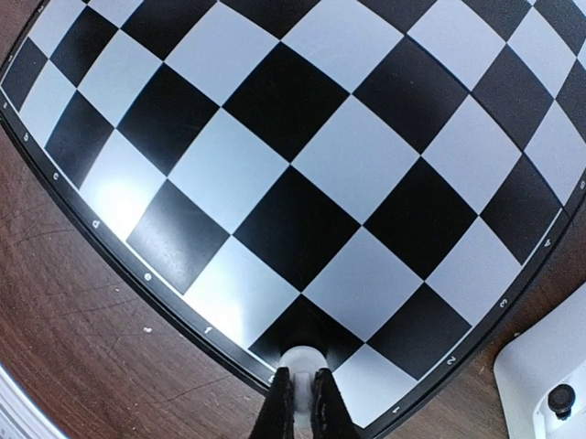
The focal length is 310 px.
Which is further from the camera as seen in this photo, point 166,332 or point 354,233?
point 166,332

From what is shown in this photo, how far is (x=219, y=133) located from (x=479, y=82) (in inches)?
3.81

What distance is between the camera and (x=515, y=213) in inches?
3.91

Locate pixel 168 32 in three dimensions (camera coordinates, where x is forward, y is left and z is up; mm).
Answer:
(98, 50, 71)

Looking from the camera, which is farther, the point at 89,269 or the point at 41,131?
the point at 89,269

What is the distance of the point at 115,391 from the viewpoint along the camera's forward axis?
137mm

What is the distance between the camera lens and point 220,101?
100 mm

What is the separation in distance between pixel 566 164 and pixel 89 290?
0.753ft

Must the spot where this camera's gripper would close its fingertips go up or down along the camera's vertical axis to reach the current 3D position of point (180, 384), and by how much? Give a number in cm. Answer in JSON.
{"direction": "down", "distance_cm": 2.9}

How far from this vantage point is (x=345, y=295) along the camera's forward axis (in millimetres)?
106

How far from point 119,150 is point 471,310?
149 millimetres

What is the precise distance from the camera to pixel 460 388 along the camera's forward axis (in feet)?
0.411

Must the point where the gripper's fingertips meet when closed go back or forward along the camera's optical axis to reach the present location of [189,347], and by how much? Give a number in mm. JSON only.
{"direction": "forward", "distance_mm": 38}

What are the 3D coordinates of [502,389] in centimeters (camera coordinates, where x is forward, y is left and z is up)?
(11.6, -10.3, -8.7)

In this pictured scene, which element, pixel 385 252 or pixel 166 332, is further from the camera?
pixel 166 332

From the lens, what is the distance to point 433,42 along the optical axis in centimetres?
9.4

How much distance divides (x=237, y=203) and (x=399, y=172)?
0.056 meters

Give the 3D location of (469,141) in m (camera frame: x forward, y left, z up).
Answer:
(0.097, -0.061, 0.027)

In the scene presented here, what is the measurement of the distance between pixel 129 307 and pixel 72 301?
0.040 meters

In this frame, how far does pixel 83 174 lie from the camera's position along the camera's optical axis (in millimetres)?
106

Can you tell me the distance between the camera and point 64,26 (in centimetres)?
10.0

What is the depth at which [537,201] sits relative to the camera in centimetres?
9.8

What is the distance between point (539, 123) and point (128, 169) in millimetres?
162

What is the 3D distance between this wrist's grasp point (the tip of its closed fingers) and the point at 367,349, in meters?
0.030

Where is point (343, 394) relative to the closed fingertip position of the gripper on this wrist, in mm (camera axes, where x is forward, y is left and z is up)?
(19, -17, -17)
